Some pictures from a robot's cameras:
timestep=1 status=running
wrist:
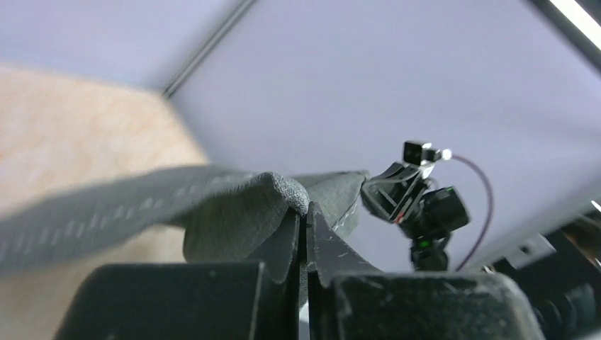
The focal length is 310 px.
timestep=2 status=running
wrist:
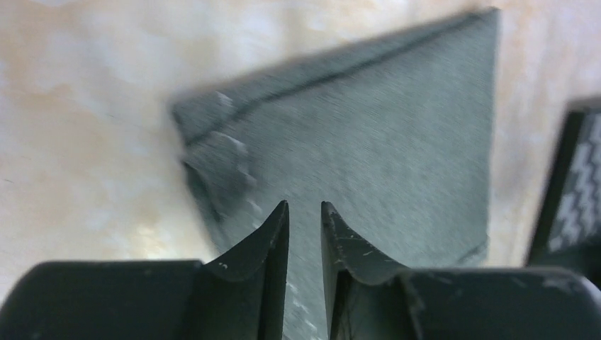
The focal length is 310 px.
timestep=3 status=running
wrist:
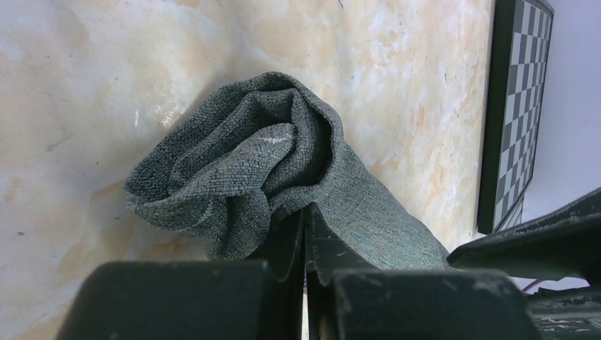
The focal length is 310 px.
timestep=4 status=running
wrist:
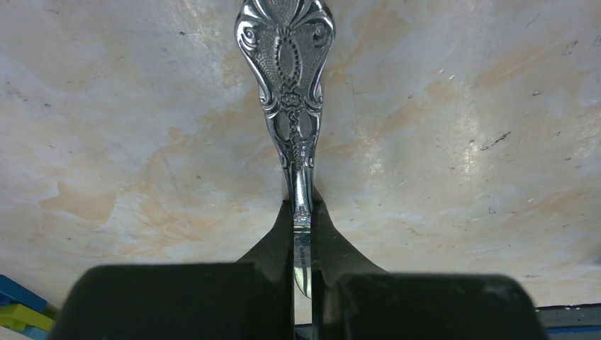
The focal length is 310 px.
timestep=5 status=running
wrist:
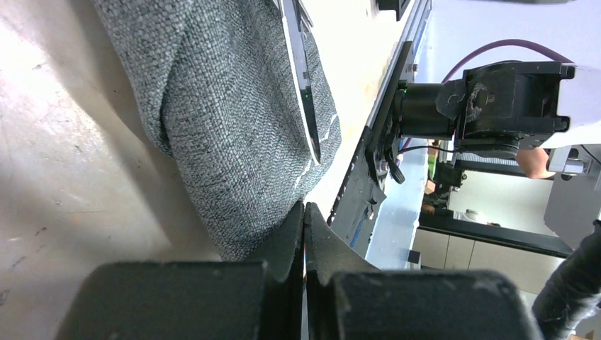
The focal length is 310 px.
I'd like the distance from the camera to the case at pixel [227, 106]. 9.3 cm
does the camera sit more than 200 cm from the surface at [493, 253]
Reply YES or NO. YES
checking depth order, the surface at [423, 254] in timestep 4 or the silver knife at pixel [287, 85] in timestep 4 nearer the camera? The silver knife at pixel [287, 85] in timestep 4
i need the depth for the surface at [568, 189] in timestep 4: 13.6 cm
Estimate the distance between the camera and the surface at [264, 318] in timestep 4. 4.5 cm
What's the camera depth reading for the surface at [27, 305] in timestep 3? 8.7 cm
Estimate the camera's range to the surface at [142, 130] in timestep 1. 82.9 cm
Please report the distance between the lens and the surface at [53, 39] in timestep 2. 11.0 cm
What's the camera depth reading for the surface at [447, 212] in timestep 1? 53.3 cm
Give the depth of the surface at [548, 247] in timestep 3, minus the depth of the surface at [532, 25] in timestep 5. -39.1 cm
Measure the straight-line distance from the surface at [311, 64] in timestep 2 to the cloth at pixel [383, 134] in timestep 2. 7.5 cm
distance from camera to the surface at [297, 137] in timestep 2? 17.7 cm
